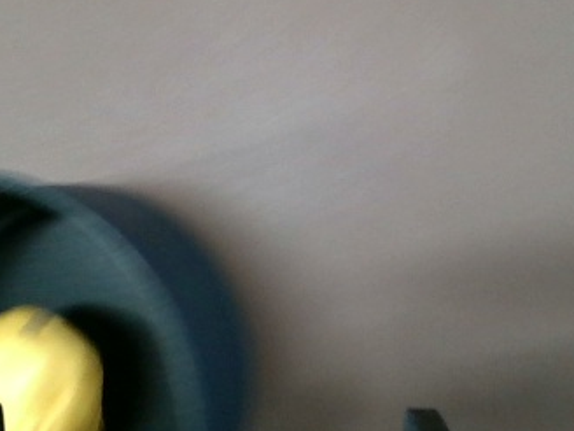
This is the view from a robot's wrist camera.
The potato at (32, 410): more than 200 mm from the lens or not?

yes

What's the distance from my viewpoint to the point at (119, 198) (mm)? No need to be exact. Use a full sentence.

The picture puts the point at (119, 198) at a depth of 297 mm.

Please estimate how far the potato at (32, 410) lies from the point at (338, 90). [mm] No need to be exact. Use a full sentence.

The segment joining the potato at (32, 410) and the point at (338, 90) has a length of 177 mm.

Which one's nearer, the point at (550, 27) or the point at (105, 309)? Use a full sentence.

Looking at the point at (550, 27) and the point at (105, 309), what sits nearer the lens is the point at (550, 27).

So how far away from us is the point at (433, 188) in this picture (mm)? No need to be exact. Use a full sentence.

Relative to the camera, the point at (433, 188) sits at a depth of 275 mm.

